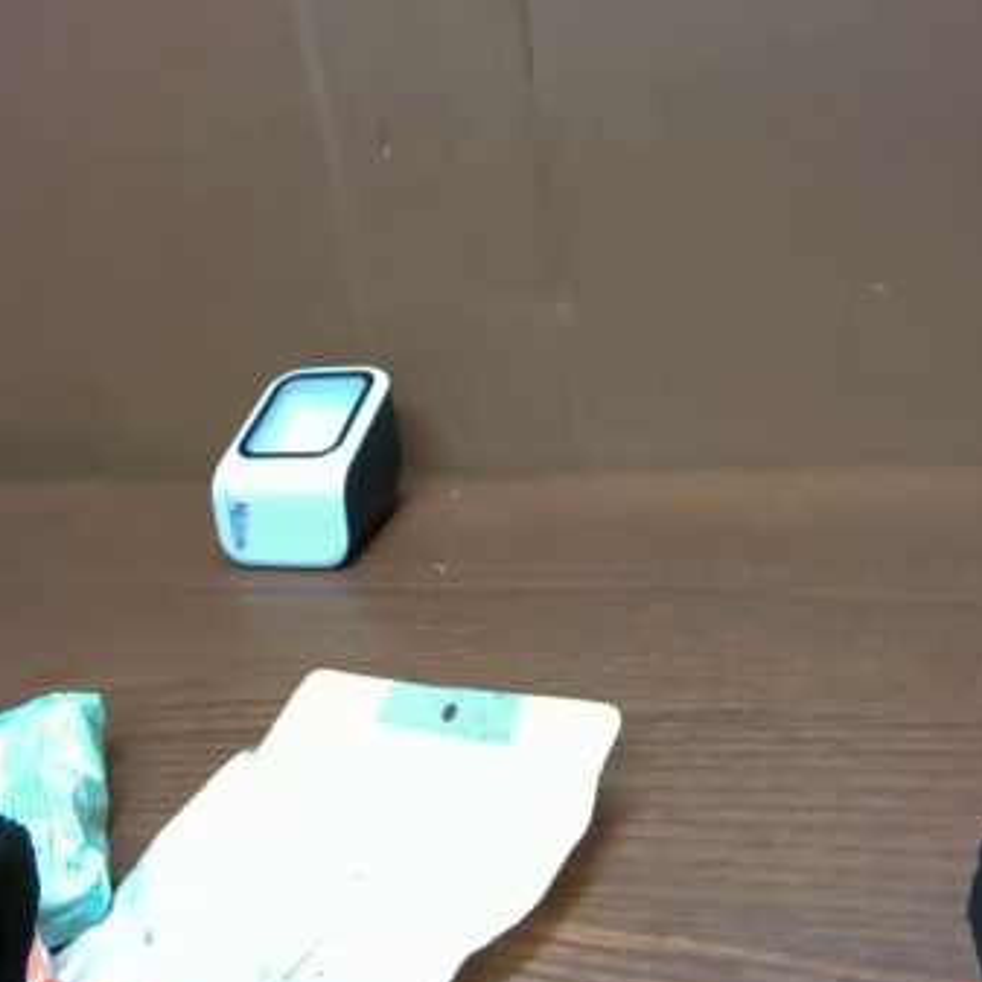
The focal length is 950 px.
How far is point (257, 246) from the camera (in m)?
0.65
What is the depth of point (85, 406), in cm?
75.6
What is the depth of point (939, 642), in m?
0.42
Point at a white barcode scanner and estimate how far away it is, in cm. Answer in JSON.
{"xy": [310, 470], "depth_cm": 54.7}
